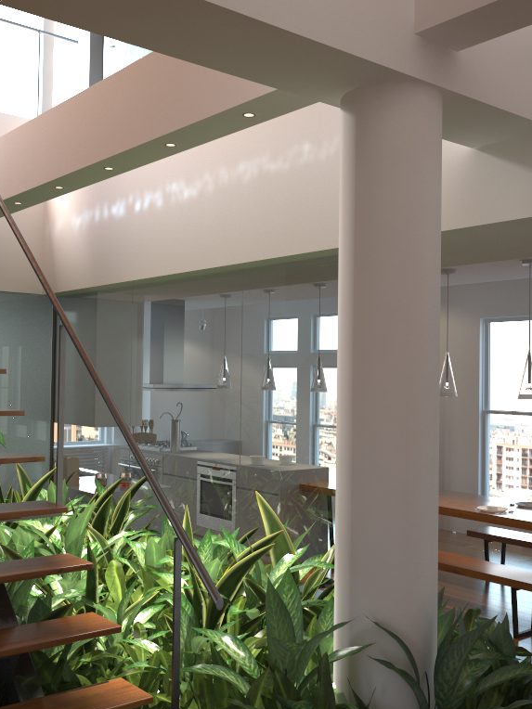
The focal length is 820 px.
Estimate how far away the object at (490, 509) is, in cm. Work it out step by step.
Endpoints: (476, 508), (507, 510)
Real span ≈ 22.8 cm
Span in the image = √((507 − 476)² + (510 − 508)²) = 31 px
Distance = focal length × real span ÷ span in the image = 820 × 22.8 ÷ 31 = 603.1 cm
